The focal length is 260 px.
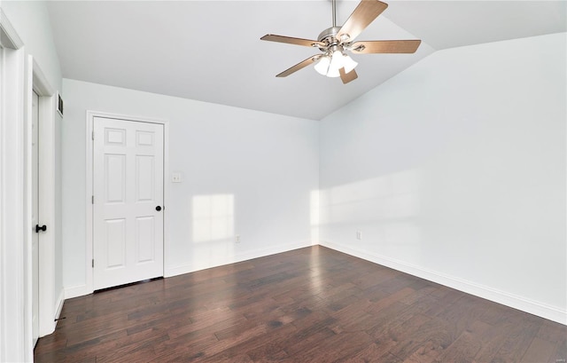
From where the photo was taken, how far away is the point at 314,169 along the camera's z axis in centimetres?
489

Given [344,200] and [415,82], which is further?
[344,200]

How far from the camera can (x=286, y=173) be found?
450 centimetres

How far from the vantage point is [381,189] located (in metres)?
3.84

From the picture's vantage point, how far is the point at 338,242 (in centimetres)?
452

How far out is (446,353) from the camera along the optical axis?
195 cm

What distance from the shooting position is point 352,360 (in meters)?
1.87

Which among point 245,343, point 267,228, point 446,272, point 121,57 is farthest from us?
point 267,228

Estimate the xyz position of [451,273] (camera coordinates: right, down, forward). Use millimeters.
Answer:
(2007, 1101, 3078)

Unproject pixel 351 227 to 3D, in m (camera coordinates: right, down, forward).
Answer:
(1.13, 0.77, 4.30)

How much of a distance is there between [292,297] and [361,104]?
302 centimetres

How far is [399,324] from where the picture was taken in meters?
2.33

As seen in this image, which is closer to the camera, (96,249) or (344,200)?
(96,249)

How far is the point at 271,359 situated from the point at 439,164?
283 centimetres

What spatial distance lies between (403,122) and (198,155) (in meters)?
2.87

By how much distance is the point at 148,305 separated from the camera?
2646 mm

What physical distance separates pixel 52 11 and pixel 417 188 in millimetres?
4112

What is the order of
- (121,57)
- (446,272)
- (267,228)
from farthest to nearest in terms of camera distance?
(267,228) > (446,272) > (121,57)

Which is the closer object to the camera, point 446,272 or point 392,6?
point 392,6

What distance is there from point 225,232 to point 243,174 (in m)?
0.92

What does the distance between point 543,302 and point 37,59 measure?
467cm

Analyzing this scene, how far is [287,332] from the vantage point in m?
2.20

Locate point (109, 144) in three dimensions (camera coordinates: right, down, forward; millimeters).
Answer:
(-2027, -433, 2998)
